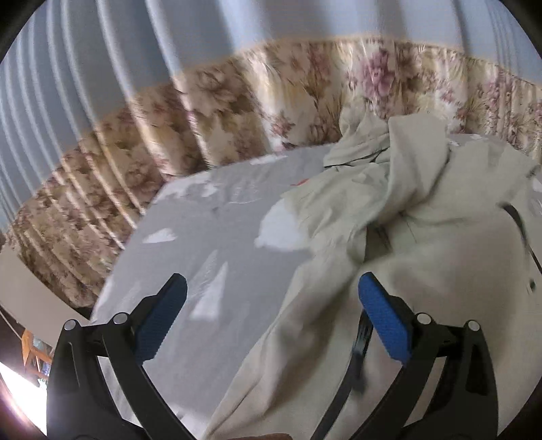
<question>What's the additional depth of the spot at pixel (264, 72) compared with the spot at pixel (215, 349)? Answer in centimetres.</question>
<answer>16.8cm</answer>
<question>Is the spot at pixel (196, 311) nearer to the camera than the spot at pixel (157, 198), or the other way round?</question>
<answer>The spot at pixel (196, 311)</answer>
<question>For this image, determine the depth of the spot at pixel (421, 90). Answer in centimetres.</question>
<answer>39.2cm</answer>
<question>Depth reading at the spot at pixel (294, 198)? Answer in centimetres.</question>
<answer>29.3cm</answer>
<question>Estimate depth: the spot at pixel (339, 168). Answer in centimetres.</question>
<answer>30.7cm</answer>
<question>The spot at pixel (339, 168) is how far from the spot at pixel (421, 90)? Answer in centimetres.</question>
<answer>43.5cm</answer>
